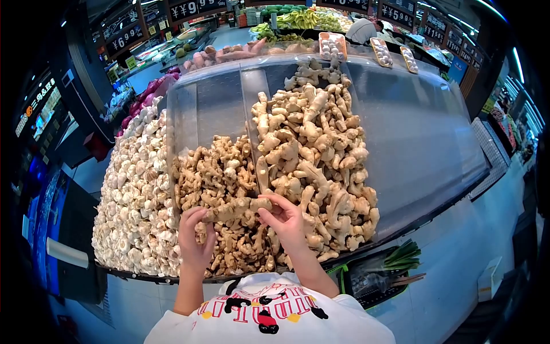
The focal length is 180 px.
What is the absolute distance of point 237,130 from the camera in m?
0.63

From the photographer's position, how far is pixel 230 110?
0.63 metres

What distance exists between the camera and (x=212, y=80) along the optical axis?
60.0 cm

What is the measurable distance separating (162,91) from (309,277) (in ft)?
3.09

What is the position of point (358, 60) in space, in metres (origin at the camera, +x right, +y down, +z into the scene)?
(0.389, -0.571, 0.699)

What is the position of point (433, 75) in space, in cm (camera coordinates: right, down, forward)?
(111.6, -72.2, 77.6)

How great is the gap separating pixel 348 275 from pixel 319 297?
755 mm

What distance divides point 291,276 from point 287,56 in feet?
2.87

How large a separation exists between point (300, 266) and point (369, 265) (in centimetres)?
106.2

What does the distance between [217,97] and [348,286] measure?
4.021ft

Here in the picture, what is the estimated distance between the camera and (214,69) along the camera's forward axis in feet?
2.07

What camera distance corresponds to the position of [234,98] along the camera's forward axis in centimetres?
62.7

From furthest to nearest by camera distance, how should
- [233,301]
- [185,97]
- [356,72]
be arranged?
[356,72], [185,97], [233,301]

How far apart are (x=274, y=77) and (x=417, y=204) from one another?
2.804 feet

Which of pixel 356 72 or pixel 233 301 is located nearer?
pixel 233 301

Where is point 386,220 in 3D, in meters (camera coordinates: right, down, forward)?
(0.451, 0.202, 0.643)

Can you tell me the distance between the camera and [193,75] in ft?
2.02

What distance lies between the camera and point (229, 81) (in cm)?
61.3

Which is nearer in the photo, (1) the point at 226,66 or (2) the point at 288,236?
(2) the point at 288,236

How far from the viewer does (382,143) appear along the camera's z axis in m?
0.66

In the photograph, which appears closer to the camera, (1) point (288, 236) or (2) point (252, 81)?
(1) point (288, 236)

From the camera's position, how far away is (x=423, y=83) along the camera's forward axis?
2.322 feet

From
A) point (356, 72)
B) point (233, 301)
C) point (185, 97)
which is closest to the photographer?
point (233, 301)
